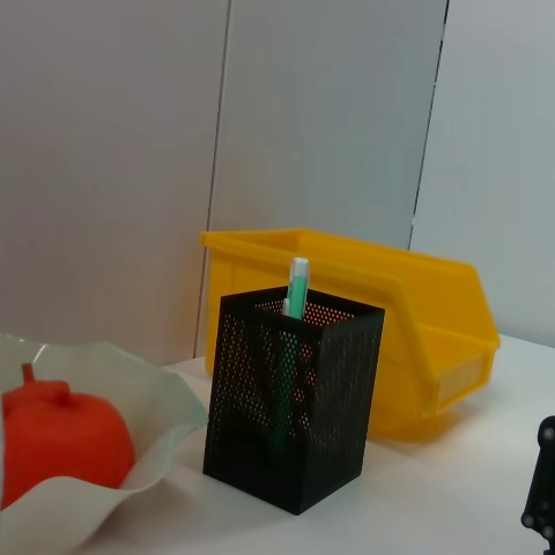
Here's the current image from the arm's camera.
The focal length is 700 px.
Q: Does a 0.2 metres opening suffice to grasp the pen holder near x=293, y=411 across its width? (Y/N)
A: Y
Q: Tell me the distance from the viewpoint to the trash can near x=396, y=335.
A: 0.49 metres
